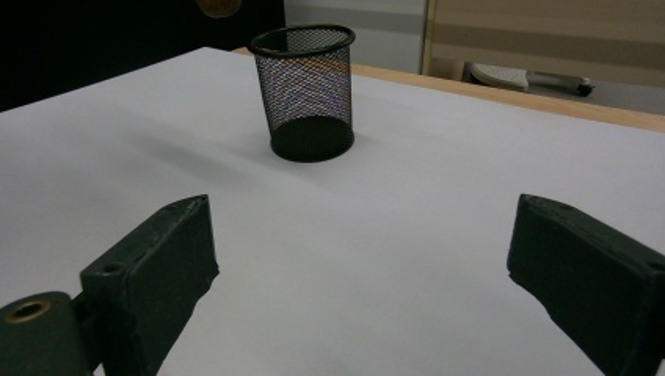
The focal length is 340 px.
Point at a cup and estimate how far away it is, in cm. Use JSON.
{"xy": [301, 52], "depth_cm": 25.3}
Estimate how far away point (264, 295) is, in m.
0.202
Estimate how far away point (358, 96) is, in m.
0.426
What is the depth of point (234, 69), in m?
0.536
